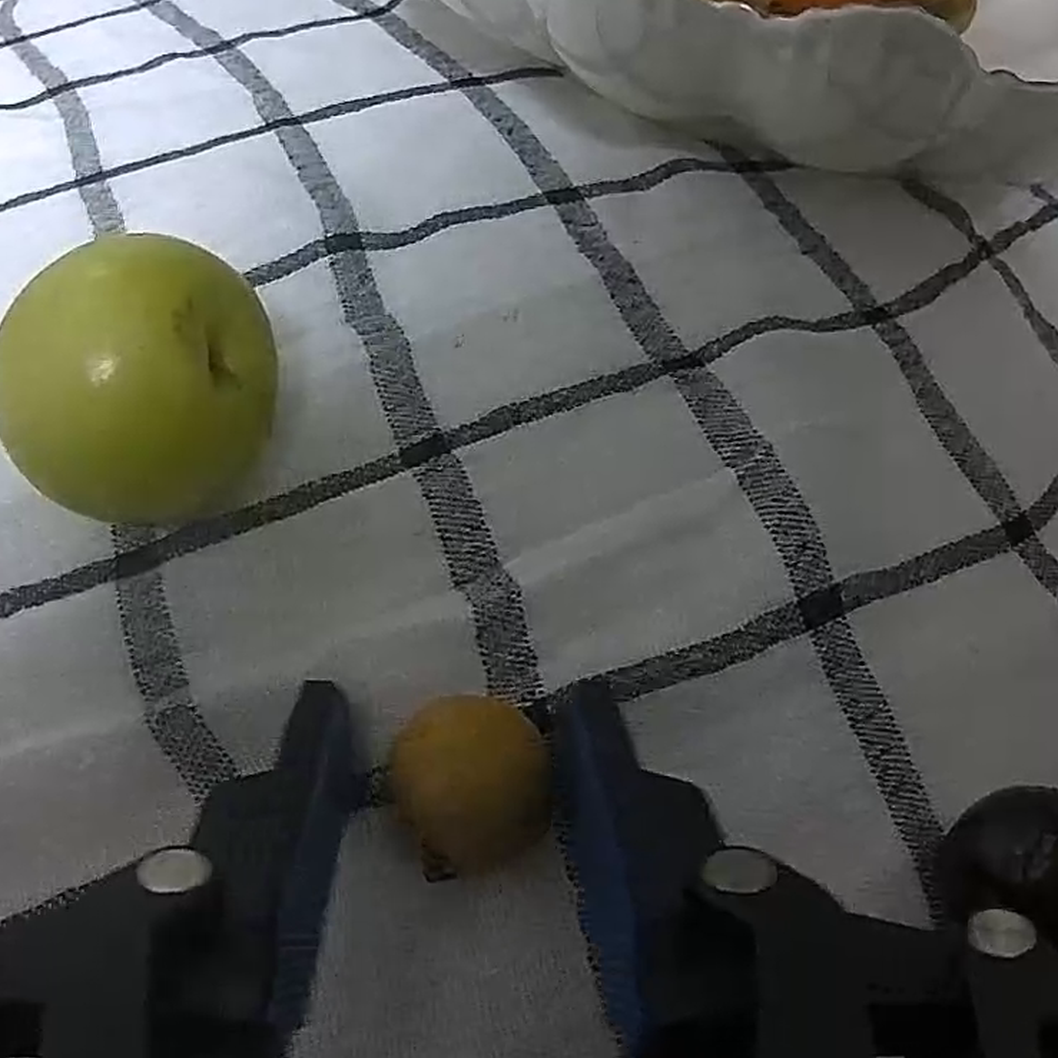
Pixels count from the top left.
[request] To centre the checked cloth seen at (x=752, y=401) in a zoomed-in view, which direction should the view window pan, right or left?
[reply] right
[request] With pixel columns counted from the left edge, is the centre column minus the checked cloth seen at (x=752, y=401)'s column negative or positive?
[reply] negative
